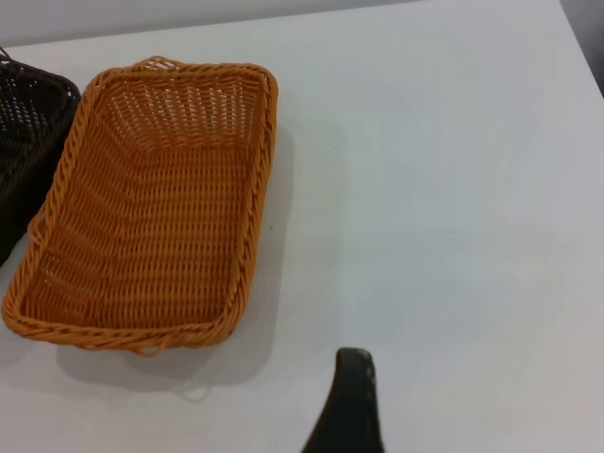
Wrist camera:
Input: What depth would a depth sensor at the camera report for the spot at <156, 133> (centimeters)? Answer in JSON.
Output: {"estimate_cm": 64.4}
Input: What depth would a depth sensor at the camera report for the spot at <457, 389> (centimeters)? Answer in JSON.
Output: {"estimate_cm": 46.8}
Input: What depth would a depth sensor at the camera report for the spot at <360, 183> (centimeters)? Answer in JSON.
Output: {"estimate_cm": 59.3}
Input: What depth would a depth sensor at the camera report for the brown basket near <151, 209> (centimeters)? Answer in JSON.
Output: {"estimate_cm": 59.8}
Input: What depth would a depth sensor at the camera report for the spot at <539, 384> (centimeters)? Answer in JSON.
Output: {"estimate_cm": 46.4}
